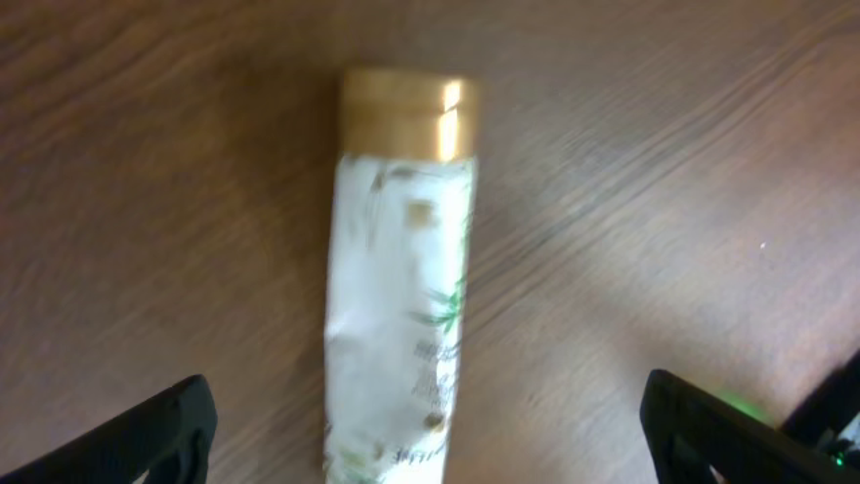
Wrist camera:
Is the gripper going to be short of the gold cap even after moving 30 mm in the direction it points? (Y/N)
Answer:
Y
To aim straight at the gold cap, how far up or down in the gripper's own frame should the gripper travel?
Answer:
50 mm up
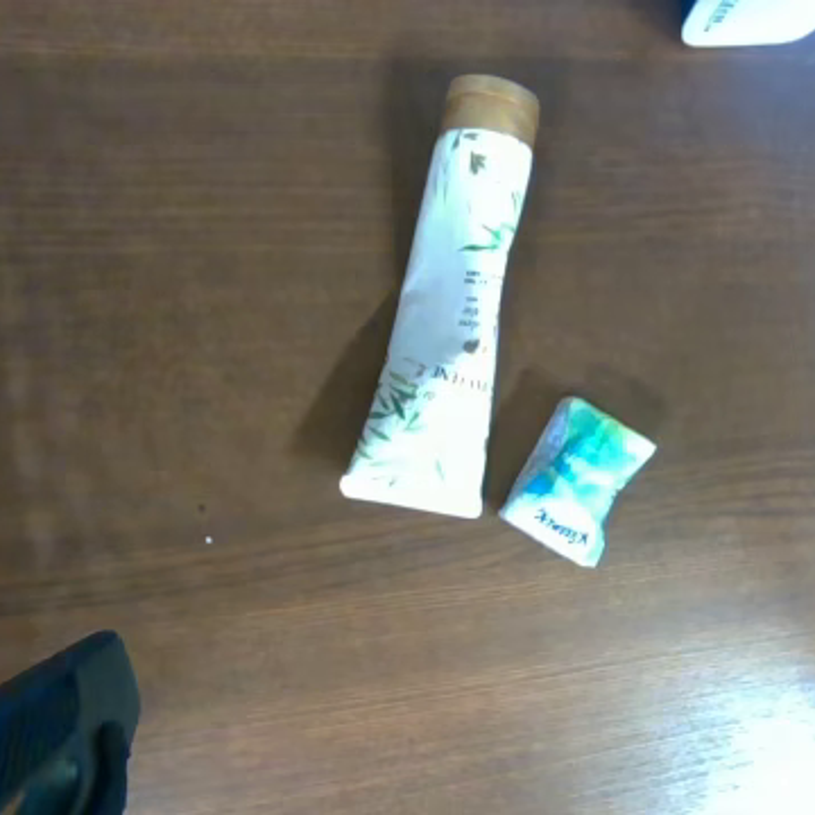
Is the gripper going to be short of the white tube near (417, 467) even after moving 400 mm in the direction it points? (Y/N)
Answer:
N
